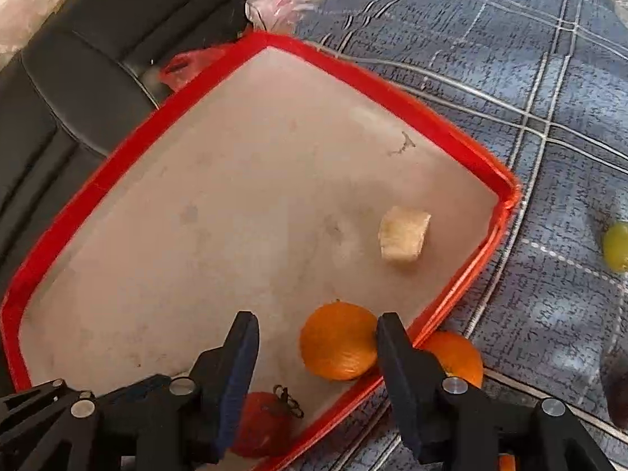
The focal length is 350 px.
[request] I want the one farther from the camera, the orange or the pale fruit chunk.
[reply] The pale fruit chunk
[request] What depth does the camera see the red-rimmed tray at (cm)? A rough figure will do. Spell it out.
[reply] Fourteen centimetres
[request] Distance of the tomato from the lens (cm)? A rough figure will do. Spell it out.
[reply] Twelve centimetres
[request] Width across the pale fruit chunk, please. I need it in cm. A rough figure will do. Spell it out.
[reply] Two centimetres
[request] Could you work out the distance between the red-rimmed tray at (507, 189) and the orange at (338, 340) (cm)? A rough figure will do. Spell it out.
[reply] Ten centimetres
